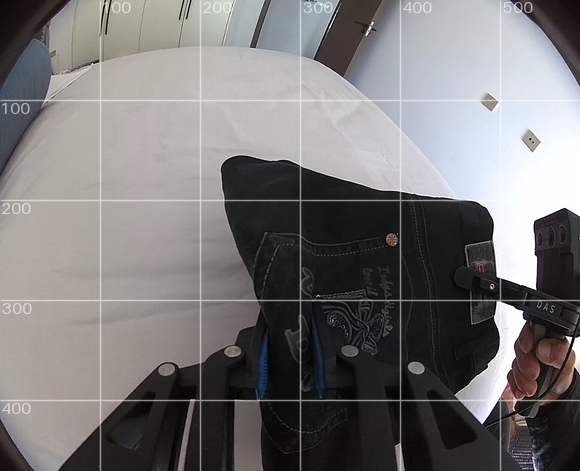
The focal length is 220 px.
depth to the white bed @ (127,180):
20.8 cm
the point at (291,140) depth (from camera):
32.6 cm
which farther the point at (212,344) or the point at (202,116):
the point at (202,116)
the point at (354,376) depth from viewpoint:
6.3 cm
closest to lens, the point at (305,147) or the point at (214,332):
the point at (214,332)
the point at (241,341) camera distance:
8.5 cm
